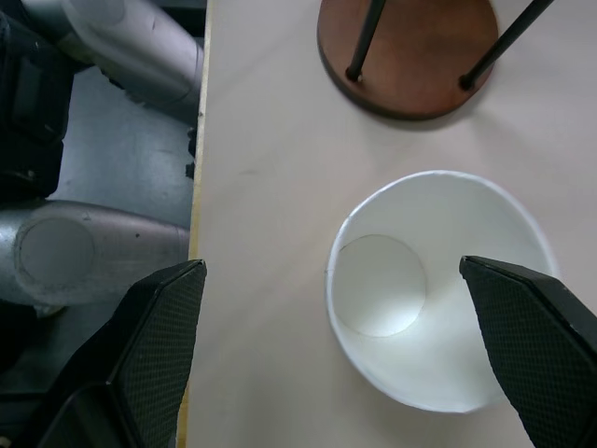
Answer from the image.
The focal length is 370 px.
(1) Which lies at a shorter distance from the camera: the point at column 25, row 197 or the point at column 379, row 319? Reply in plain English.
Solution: Between the point at column 25, row 197 and the point at column 379, row 319, the one that comes first in depth is the point at column 379, row 319.
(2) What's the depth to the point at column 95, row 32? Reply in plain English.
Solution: From the viewpoint of this photo, the point at column 95, row 32 is 0.325 m away.
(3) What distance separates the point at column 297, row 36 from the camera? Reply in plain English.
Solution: The distance between the camera and the point at column 297, row 36 comes out to 0.212 m.
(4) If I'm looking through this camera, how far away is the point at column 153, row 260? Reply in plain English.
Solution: From the lens, the point at column 153, row 260 is about 0.371 m away.
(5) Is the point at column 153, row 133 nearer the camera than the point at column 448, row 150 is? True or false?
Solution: false
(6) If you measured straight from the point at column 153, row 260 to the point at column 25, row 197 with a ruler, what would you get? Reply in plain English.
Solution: The distance separating the point at column 153, row 260 and the point at column 25, row 197 is roughly 0.121 m.
